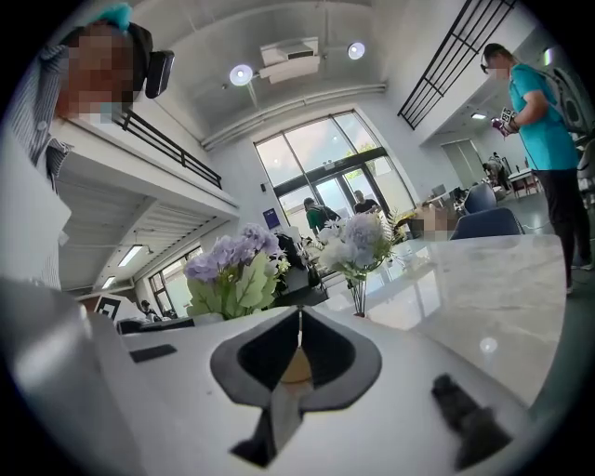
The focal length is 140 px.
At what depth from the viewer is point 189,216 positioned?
2.589 metres

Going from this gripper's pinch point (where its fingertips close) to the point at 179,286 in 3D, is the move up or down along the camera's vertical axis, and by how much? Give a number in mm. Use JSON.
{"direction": "down", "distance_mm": 1515}

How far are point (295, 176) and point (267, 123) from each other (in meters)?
1.868

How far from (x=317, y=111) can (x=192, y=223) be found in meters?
4.670

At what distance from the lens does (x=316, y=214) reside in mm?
2103

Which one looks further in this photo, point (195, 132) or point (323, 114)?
point (323, 114)

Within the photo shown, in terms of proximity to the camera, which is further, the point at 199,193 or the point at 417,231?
the point at 417,231

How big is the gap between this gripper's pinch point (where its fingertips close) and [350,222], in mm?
152

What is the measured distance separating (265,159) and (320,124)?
2115mm

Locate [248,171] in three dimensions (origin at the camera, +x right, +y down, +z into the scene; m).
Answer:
(-1.373, -1.752, 3.391)

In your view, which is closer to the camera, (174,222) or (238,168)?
(174,222)

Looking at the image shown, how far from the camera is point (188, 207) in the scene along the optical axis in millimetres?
1942

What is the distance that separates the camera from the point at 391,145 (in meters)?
3.166

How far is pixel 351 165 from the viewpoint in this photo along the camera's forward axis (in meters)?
3.454

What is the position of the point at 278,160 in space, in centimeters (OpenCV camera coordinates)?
(-62.4, -217.8, 363.7)

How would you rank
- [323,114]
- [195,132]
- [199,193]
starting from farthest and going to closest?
[323,114]
[195,132]
[199,193]

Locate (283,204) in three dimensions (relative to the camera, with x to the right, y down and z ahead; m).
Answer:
(-0.457, -0.879, 3.591)

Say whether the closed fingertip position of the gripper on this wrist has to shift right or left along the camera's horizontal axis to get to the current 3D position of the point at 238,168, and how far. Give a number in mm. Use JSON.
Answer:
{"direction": "left", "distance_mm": 1674}

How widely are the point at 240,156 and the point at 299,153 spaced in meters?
1.677

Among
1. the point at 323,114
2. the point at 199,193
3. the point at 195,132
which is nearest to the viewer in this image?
the point at 199,193

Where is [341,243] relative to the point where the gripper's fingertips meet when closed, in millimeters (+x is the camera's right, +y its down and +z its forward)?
(68, -45, 99)

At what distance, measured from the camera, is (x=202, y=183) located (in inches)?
81.34

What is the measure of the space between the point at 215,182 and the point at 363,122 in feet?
15.768

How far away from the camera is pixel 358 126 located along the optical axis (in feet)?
11.814

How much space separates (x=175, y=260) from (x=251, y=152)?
4.163 m

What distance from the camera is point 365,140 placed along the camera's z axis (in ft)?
11.680

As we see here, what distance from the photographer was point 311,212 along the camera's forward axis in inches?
83.24
